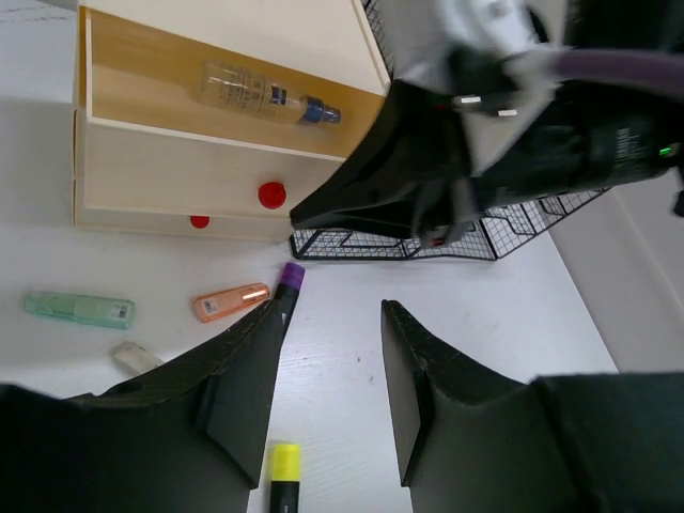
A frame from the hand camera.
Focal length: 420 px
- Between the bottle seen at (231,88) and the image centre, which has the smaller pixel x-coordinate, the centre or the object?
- the object
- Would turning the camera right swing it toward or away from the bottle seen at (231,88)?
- away from
